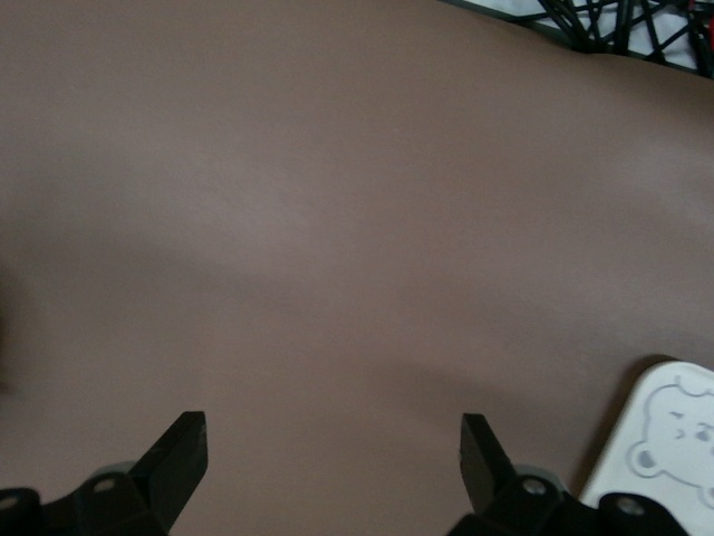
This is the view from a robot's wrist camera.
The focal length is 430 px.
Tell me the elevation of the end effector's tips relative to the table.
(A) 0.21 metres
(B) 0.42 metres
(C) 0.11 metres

(A)

